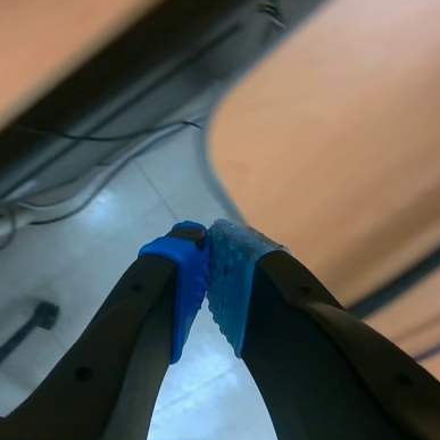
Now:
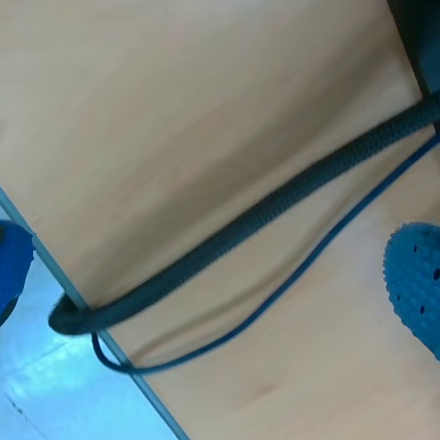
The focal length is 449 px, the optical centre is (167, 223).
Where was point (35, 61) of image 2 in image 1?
[278, 117]
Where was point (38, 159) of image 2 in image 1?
[275, 193]
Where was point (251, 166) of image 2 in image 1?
out of view
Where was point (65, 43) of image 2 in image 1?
[302, 102]
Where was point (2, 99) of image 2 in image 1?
[250, 147]
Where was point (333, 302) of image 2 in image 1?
out of view
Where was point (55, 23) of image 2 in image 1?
[295, 87]
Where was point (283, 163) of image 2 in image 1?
out of view
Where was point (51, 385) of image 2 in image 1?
[178, 434]
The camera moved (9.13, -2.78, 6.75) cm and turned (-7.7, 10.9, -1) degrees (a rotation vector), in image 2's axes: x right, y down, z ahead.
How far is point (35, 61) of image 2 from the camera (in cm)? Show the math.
Same point in image 1: (278, 117)
Lens distortion: small
Without the rotation = (278, 117) rotated by (7.7, -10.9, 1) degrees = (195, 56)
Disparity in x = 195 − 35 = 160 px
Pixels from centre = 195 − 167 = 28 px
Depth = (focal length × move right − pixels from centre × move ahead) / disparity = (449 × 9.13 − 28 × 6.75) / 160 = (4099.37 − 189) / 160 = 3910.37 / 160 = 24.4 cm
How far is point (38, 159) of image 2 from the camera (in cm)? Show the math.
Same point in image 1: (275, 193)
Lens distortion: small
Without the rotation = (275, 193) rotated by (7.7, -10.9, 1) degrees = (190, 134)
Disparity in x = 190 − 38 = 152 px
Pixels from centre = 190 − 167 = 23 px
Depth = (focal length × move right − pixels from centre × move ahead) / disparity = (449 × 9.13 − 23 × 6.75) / 152 = (4099.37 − 155.25) / 152 = 3944.12 / 152 = 25.9 cm
